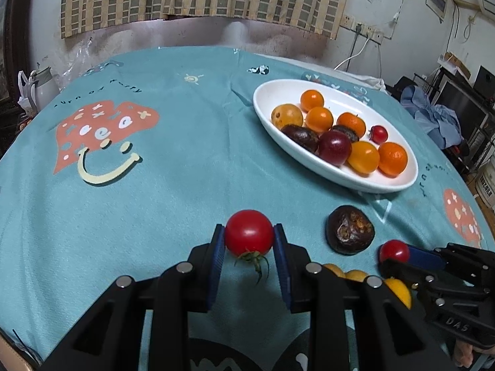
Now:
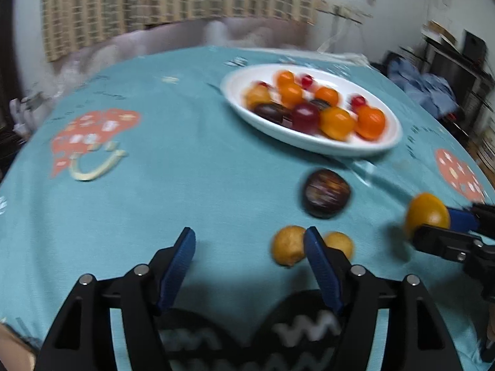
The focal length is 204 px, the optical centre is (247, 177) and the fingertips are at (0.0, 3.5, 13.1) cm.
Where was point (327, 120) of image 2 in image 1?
[355, 153]
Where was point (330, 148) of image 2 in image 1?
[357, 184]
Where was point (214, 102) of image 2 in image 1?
[241, 114]
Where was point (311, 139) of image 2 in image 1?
[341, 173]
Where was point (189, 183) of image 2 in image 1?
[214, 205]
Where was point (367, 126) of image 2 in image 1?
[389, 162]
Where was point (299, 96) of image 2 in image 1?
[329, 122]
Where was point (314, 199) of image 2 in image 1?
[340, 236]
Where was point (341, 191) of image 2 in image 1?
[365, 231]
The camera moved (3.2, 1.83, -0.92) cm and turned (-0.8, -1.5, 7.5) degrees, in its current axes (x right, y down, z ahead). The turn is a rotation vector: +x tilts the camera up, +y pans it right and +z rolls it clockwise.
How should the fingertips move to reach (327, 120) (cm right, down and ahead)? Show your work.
In image 1: (355, 153)
Lens distortion: too large to triangulate
Estimated depth ~ 20.8 cm
Right of the camera ~ 8.9 cm
Down from the camera ~ -6.3 cm
Offset = (right, down, depth) - fingertips = (8.9, -6.3, 20.8) - (0.0, 3.5, 13.1) = (8.9, -9.8, 7.7) cm
Between the fingers? no
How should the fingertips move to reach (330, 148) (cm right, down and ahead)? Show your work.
In image 1: (357, 184)
Lens distortion: too large to triangulate
Estimated depth ~ 17.6 cm
Right of the camera ~ 7.6 cm
Down from the camera ~ -2.6 cm
Offset = (right, down, depth) - fingertips = (7.6, -2.6, 17.6) - (0.0, 3.5, 13.1) = (7.6, -6.1, 4.5) cm
Between the fingers? no
